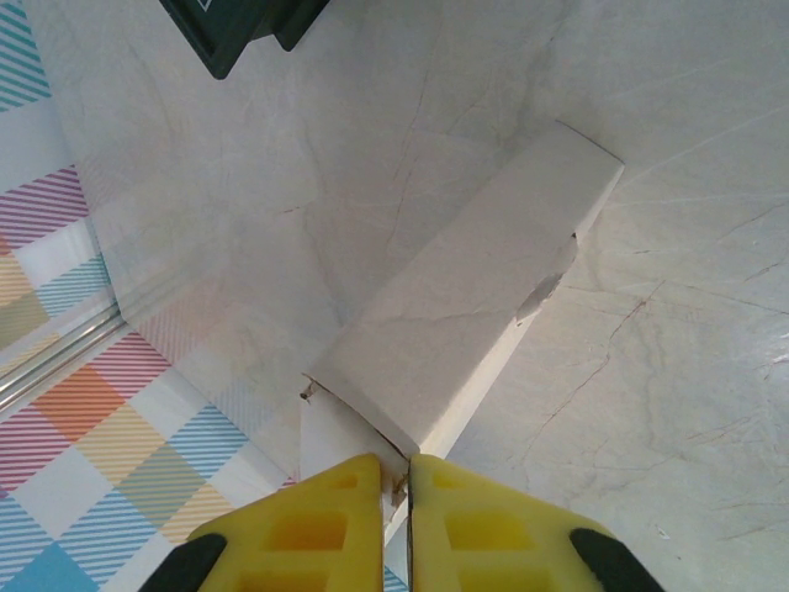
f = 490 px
### In the photo, does the box @ (x=469, y=308) appear to the left of the hand? Reply YES or NO.
NO

### In the robot's wrist image, does the tool tip move up or down to aim at the box @ (x=469, y=308)?
Up

### How far away does the box @ (x=469, y=308) sit from the point where this was shot (centimeters)? No need to be exact. Don't use digits.
Eleven centimetres

